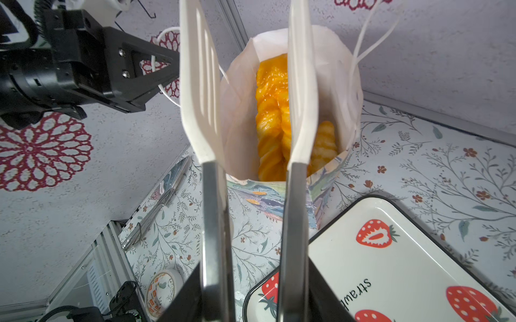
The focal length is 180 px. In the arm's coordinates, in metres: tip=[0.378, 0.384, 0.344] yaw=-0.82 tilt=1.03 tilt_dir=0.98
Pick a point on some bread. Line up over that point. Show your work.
Bread: pixel (272, 111)
Spot straight below the gripper: (257, 260)
Gap right in the picture ≈ -0.015 m (measured parallel to the ground, though from here the point appears right of the landing spot)
Gap up in the picture ≈ 0.199 m
Picture right, in the arm's axes = (cos(yaw), sin(yaw)) = (cos(-0.82), sin(-0.82)) = (0.682, -0.731)
Picture up, in the arm's axes = (-sin(yaw), cos(yaw)) = (0.731, 0.682)
Move = gap right × picture right + gap up × picture up = -0.015 × (0.682, -0.731) + 0.199 × (0.731, 0.682) = (0.135, 0.147) m
Goal = tip + move = (0.378, 0.384) + (0.135, 0.147) = (0.513, 0.531) m
Distance to move = √(0.135² + 0.147²) = 0.200 m
Lined up before moving (within 0.02 m)? 0.200 ≥ 0.02, so no
